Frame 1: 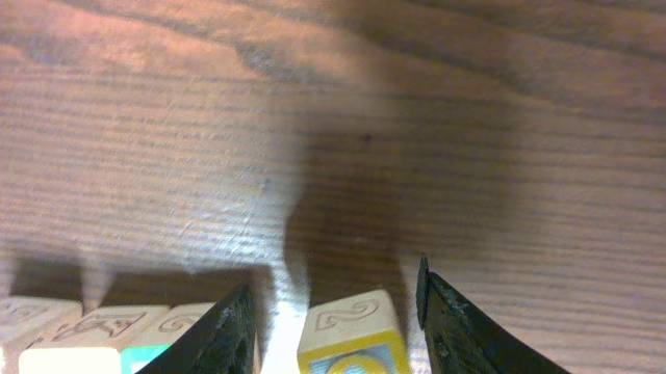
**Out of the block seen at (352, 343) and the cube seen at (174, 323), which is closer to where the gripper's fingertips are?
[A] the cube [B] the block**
[B] the block

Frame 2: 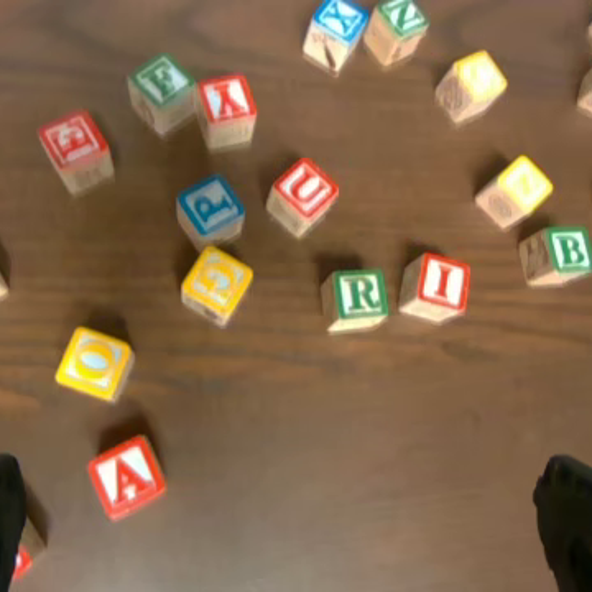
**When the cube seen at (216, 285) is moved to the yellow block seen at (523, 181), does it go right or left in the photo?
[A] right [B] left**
[A] right

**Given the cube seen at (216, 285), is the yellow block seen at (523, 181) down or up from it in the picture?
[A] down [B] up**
[B] up

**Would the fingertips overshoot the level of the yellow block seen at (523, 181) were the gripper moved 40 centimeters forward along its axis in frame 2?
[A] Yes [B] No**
[A] Yes

